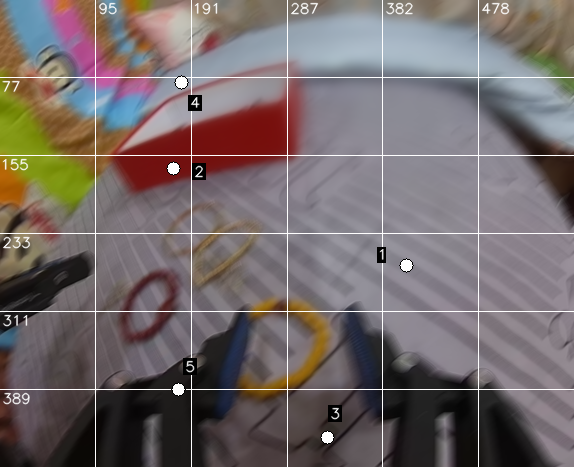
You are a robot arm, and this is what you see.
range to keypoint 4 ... 56.3 centimeters
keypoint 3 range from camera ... 10.6 centimeters
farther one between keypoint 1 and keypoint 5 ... keypoint 1
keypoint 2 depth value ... 27.8 centimeters
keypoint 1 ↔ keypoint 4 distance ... 68.2 centimeters
